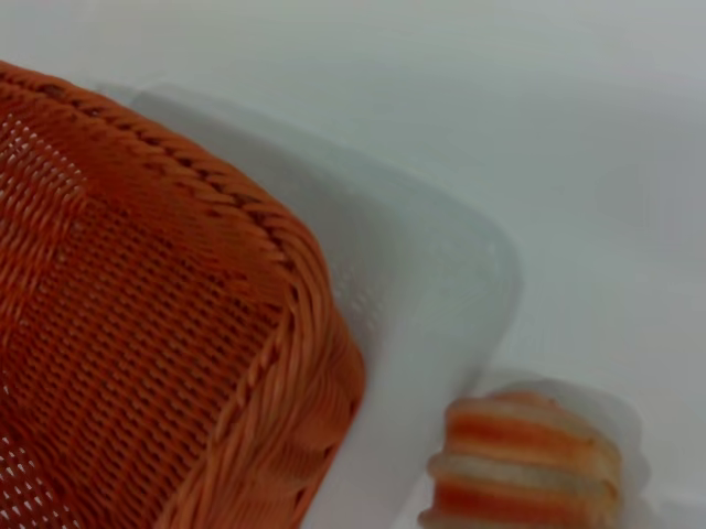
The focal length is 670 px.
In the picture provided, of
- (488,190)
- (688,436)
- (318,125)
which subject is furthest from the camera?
(318,125)

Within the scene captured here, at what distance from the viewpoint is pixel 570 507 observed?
22.2 centimetres

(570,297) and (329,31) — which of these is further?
(329,31)

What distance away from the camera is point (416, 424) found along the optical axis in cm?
29.2

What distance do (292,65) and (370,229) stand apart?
121 mm

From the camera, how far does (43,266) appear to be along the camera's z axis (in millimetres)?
412

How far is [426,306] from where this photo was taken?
0.305 meters

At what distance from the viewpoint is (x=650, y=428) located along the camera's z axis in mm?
248

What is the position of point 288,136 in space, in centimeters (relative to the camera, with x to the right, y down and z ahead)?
(-4.0, -7.3, 37.2)

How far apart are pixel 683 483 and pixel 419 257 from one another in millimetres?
140

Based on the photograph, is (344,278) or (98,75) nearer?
(344,278)

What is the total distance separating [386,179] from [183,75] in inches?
7.11

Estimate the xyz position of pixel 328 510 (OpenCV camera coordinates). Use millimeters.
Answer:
(-15, 110, 302)

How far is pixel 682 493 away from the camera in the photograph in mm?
238

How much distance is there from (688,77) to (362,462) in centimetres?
21.4

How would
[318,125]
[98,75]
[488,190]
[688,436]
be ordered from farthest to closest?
[98,75]
[318,125]
[488,190]
[688,436]

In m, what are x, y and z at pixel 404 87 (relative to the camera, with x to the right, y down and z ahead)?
(0.022, -0.091, 0.343)

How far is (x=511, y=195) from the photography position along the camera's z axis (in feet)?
0.979

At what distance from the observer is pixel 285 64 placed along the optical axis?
1.278ft

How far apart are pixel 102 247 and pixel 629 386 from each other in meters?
0.299

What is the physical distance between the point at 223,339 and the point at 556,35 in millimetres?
217

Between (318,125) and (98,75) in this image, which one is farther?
(98,75)

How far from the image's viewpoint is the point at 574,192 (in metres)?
0.286
